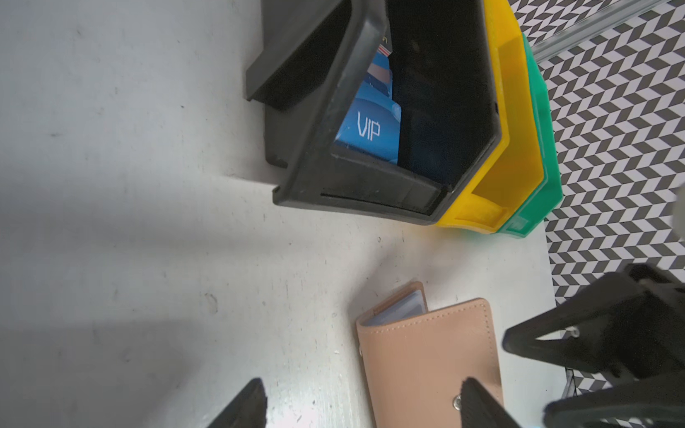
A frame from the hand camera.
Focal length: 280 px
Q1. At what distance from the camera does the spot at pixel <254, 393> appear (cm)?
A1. Its depth is about 8.0 centimetres.

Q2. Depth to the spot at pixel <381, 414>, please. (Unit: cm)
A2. The spot at pixel <381, 414> sits about 15.3 centimetres away.

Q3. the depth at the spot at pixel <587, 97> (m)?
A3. Depth: 0.627 metres.

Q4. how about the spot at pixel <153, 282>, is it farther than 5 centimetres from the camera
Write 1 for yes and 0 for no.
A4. 1

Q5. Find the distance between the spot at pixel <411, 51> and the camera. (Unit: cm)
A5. About 20.6 centimetres from the camera.

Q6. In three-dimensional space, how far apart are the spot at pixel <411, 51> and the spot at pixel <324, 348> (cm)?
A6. Approximately 19.7 centimetres.

